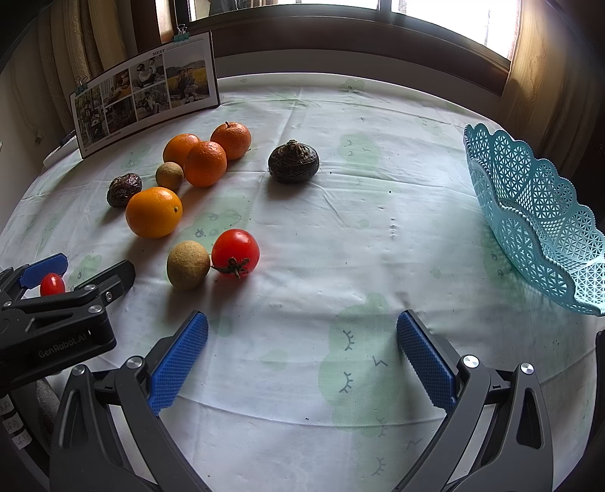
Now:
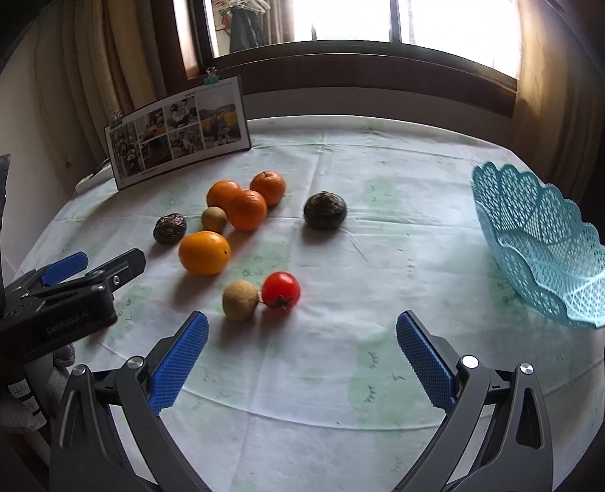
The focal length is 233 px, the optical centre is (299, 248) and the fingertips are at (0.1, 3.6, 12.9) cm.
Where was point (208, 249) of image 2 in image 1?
[156, 207]
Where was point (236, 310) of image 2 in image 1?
[182, 277]
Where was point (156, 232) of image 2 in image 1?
[109, 195]
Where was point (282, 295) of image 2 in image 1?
[235, 257]
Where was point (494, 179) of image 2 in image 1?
[486, 143]
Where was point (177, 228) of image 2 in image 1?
[130, 188]
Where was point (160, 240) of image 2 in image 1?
[113, 203]
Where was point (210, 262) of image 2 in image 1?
[158, 223]
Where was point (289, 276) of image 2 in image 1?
[245, 234]
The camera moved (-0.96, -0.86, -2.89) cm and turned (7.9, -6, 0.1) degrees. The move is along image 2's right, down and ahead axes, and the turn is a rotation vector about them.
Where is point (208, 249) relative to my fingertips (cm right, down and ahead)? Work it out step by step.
Match in image 1: (156, 207)
Lens distortion: too large to triangulate
Estimated depth ≈ 17.0 cm
Right of the camera ≈ -7.0 cm
Down from the camera ≈ 0.1 cm
Offset = (right, down, depth) − fingertips = (-7.0, 0.1, 17.0) − (0.1, 3.6, 12.9) = (-7.1, -3.5, 4.1) cm
If I closed now, would that point be between the fingertips? no
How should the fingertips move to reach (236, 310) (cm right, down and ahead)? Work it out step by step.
Match in image 1: (182, 277)
Lens distortion: too large to triangulate
Estimated depth ≈ 14.5 cm
Right of the camera ≈ -4.1 cm
Down from the camera ≈ 4.1 cm
Offset = (right, down, depth) − fingertips = (-4.1, 4.1, 14.5) − (0.1, 3.6, 12.9) = (-4.2, 0.5, 1.6) cm
If I closed now, would that point be between the fingertips? maybe
